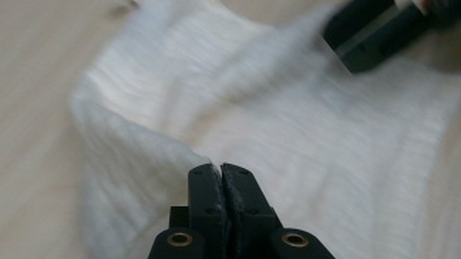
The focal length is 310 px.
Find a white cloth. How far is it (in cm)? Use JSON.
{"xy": [212, 87], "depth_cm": 20.7}
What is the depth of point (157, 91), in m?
0.21
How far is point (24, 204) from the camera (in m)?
0.17
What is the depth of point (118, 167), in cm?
17.3
